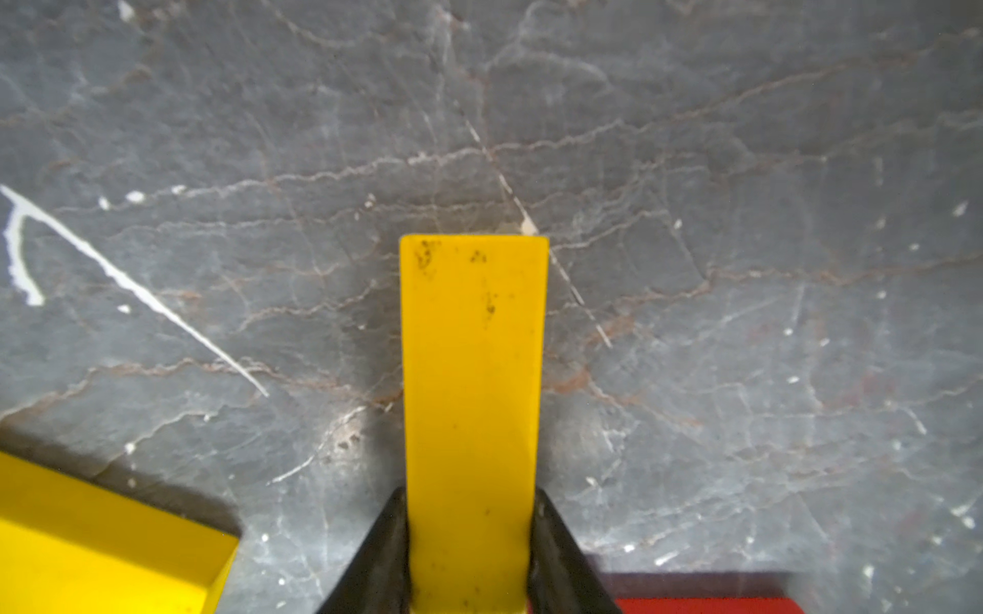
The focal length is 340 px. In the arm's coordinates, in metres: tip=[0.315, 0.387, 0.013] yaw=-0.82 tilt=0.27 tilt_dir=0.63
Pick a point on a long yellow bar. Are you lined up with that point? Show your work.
Long yellow bar: pixel (472, 344)
Spot straight below the gripper: (481, 503)
Error right in the image ≈ -0.003 m
Error up in the image ≈ 0.048 m
Image right, in the arm's axes = (cos(yaw), sin(yaw)) = (cos(-0.82), sin(-0.82)) = (0.682, -0.731)
Image up, in the arm's axes = (-sin(yaw), cos(yaw)) = (0.731, 0.682)
Move = error right × image right + error up × image up = -0.003 × (0.682, -0.731) + 0.048 × (0.731, 0.682) = (0.033, 0.035) m
Goal = tip + move = (0.315, 0.387) + (0.033, 0.035) = (0.348, 0.422) m
Length of the move = √(0.033² + 0.035²) = 0.048 m
Lined up (within 0.02 m)? 0.048 ≥ 0.02, so no
